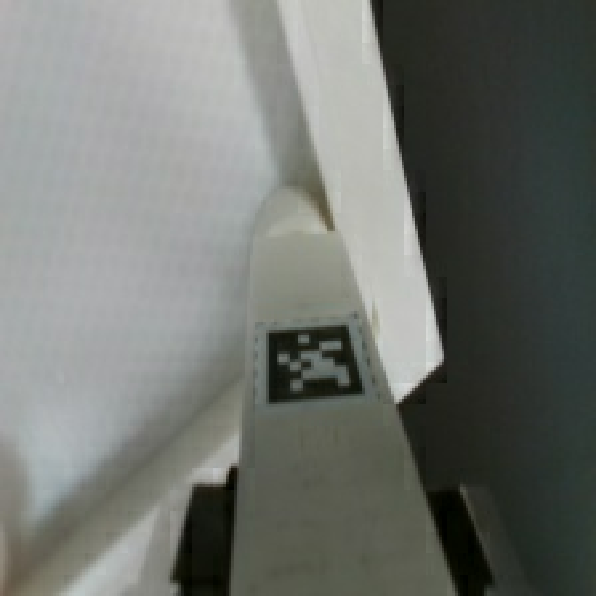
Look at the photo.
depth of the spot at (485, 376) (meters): 0.213
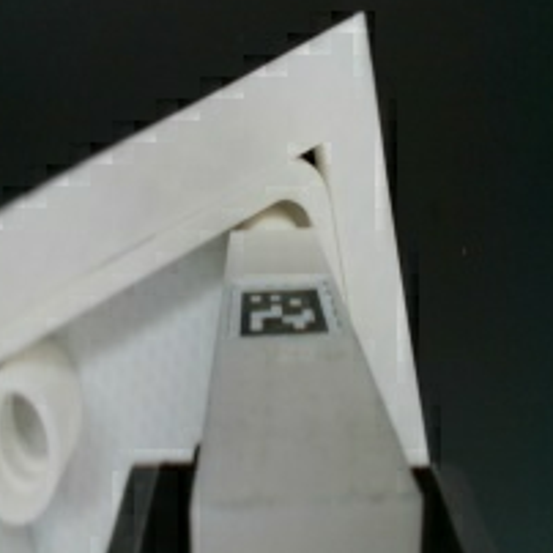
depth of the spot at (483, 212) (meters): 0.193
